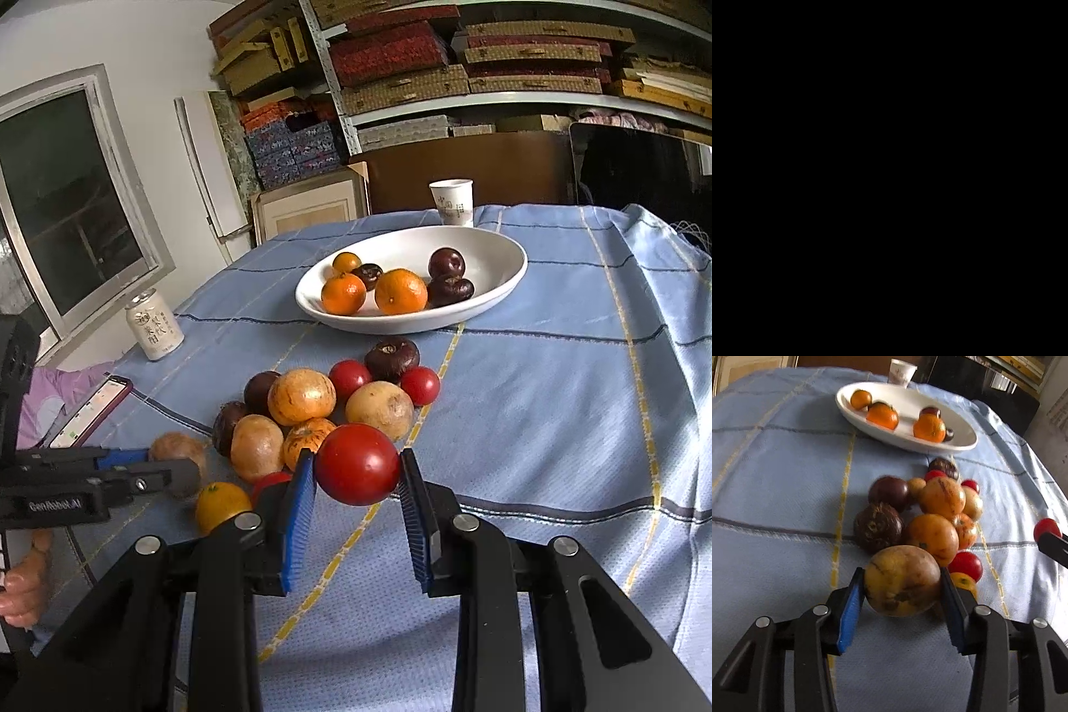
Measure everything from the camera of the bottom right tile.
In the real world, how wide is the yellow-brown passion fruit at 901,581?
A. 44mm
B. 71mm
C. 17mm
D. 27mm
A
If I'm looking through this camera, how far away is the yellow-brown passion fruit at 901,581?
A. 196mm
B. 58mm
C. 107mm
C
